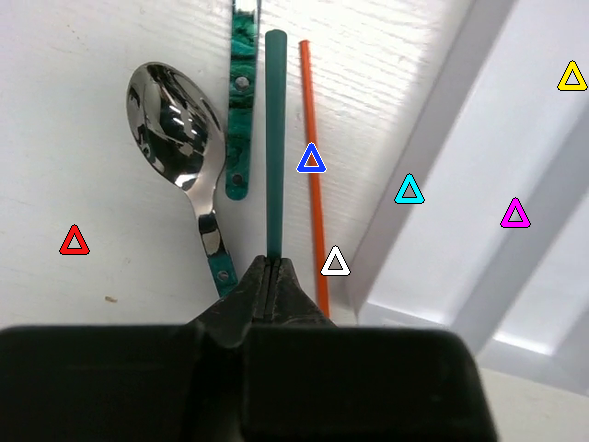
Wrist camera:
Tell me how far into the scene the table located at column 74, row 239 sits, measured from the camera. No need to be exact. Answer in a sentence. The z-distance from the camera to the table located at column 74, row 239 is 20 centimeters.
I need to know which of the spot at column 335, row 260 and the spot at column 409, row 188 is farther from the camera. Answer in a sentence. Comparing the spot at column 335, row 260 with the spot at column 409, row 188, the object at greater depth is the spot at column 335, row 260.
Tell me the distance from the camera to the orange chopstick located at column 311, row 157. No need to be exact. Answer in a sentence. From the viewpoint of this photo, the orange chopstick located at column 311, row 157 is 19 centimeters away.
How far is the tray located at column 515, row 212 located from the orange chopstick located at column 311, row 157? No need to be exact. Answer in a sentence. The straight-line distance between the tray located at column 515, row 212 and the orange chopstick located at column 311, row 157 is 12 centimeters.
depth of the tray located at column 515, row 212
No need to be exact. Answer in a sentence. The tray located at column 515, row 212 has a depth from the camera of 20 centimeters.
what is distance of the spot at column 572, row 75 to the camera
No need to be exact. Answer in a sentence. In camera coordinates, the spot at column 572, row 75 has a depth of 18 centimeters.
